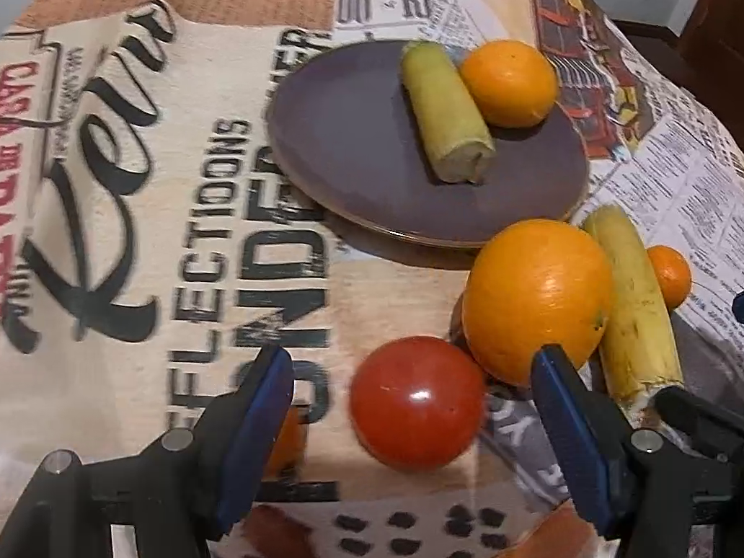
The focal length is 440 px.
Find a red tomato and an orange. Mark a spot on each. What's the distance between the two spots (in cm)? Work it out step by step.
Red tomato: pixel (414, 393), depth ≈ 13.6 cm
Orange: pixel (539, 285), depth ≈ 14.9 cm
Gap in the image plane ≈ 5.4 cm
Depth gap = 14.9 − 13.6 = 1.3 cm
Distance = √(gap in the image plane² + depth gap²) = √(5.4² + 1.3²) = 5.6 cm
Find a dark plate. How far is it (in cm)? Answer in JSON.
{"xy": [342, 130], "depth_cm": 25.1}
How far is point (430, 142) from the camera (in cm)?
22.7
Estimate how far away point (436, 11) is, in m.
0.357
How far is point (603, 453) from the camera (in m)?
0.070
